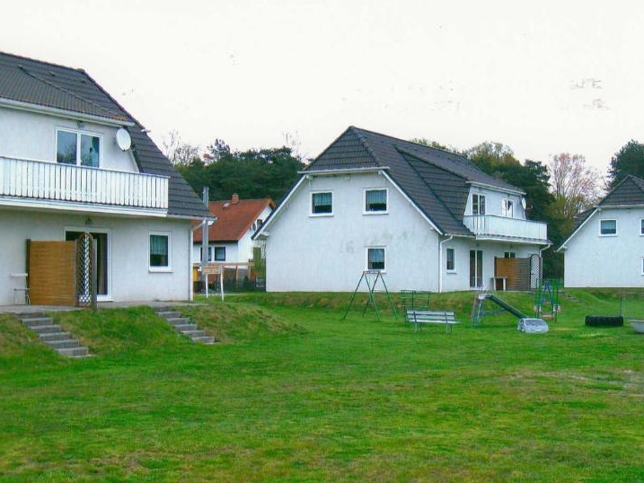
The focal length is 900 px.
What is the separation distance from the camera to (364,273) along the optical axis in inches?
1458

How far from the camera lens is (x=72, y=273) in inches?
925

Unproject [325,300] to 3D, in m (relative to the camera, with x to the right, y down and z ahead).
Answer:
(0.16, 2.59, 39.62)

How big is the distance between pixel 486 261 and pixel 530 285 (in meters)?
4.44

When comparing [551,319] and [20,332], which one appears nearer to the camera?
[20,332]

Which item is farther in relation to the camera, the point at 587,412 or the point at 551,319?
the point at 551,319

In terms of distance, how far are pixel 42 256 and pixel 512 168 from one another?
2287 inches

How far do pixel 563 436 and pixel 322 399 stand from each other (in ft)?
13.6

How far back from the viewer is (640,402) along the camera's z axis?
13848 millimetres

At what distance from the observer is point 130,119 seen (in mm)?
29159

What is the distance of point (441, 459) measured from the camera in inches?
389

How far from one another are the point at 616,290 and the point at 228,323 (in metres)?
35.4

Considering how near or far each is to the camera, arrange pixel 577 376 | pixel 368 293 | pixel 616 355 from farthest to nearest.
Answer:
pixel 368 293, pixel 616 355, pixel 577 376

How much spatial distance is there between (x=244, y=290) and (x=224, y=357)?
35474 millimetres

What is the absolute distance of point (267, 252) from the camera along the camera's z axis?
44.9 meters

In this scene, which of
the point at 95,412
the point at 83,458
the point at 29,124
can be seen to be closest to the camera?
the point at 83,458

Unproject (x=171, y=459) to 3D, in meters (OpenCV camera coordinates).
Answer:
(-1.66, 2.39, 9.88)

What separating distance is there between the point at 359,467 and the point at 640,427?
4.40 m

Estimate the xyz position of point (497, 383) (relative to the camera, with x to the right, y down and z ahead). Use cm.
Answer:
(306, 249, 1568)

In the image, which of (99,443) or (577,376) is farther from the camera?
(577,376)

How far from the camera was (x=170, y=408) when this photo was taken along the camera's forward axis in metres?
13.3

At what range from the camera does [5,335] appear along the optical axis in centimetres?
1914

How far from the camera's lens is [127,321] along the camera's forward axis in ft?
73.0
